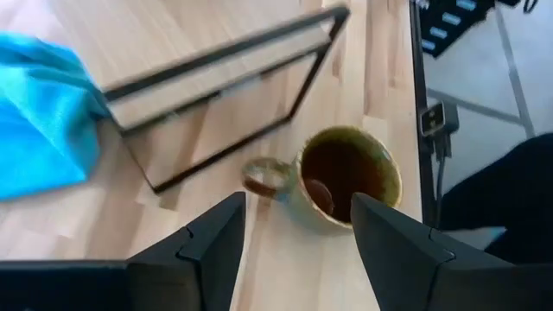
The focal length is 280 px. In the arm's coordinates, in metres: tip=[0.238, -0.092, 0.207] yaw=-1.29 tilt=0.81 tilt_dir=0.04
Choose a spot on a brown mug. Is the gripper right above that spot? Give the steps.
Brown mug: pixel (346, 176)
Spot straight below the gripper: (239, 257)
Offset right in the picture ≈ 0.112 m
Offset up in the picture ≈ 0.086 m
Picture right, in the arm's axes = (cos(yaw), sin(yaw)) = (cos(-1.29), sin(-1.29)) = (0.277, -0.961)
Picture up, in the arm's axes = (-sin(yaw), cos(yaw)) = (0.961, 0.277)
Move = offset right * picture right + offset up * picture up = 0.112 * (0.277, -0.961) + 0.086 * (0.961, 0.277) = (0.114, -0.084) m
Goal = tip + move = (0.238, -0.092) + (0.114, -0.084) = (0.352, -0.176) m
Length of the move = sqrt(0.114^2 + (-0.084)^2) = 0.142 m
Lined up (within 0.02 m)? 0.142 >= 0.02, so no
